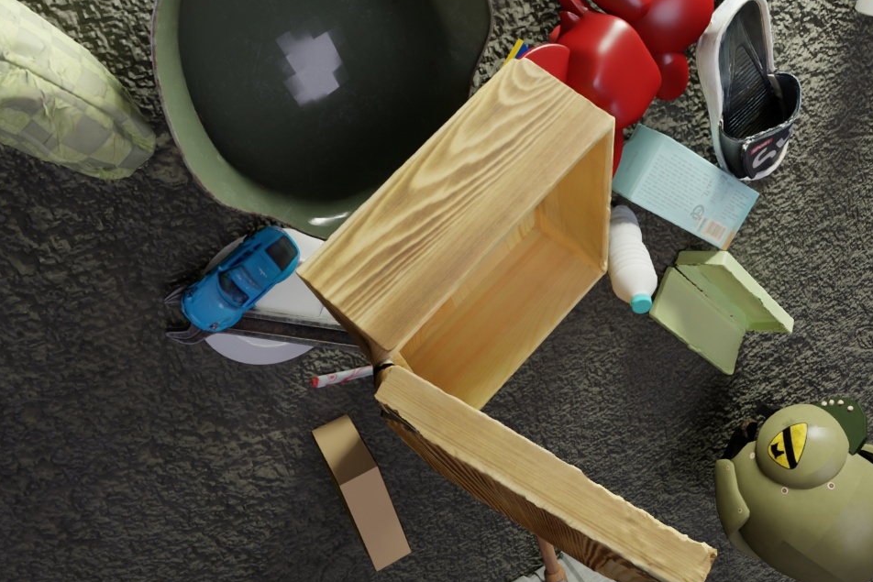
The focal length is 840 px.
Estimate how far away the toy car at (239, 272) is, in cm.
69.2
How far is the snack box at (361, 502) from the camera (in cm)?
83.7
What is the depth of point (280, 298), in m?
0.74
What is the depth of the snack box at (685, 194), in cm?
90.1
